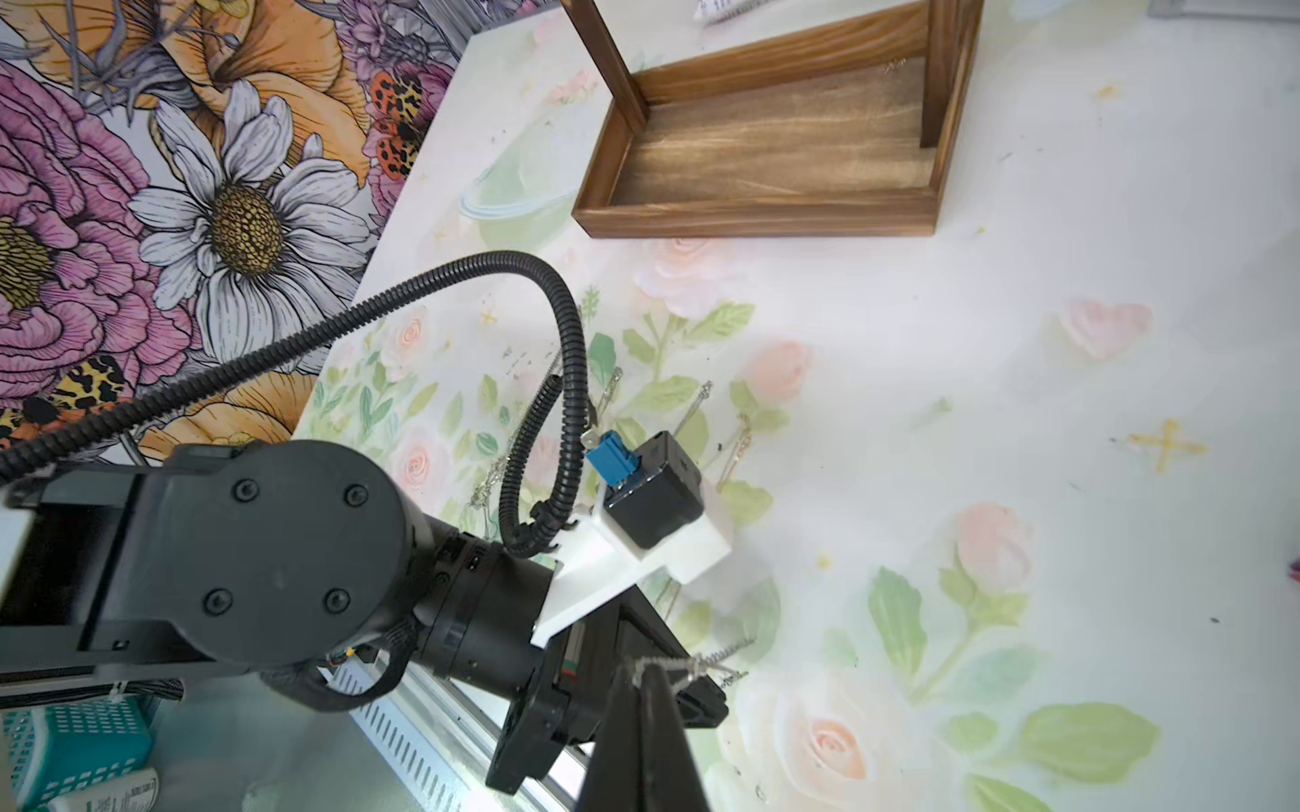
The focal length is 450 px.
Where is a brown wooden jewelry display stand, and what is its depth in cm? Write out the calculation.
Pixel: (796, 133)
Edges: (772, 38), (772, 235)
Size in the image = 235 - 38 = 197 px
Actual size ~ 16.1 cm
Depth = focal length * actual size / size in the image = 450 * 16.1 / 197 = 36.8 cm
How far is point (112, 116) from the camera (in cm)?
49.7
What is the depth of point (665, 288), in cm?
40.9
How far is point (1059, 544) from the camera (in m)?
0.240
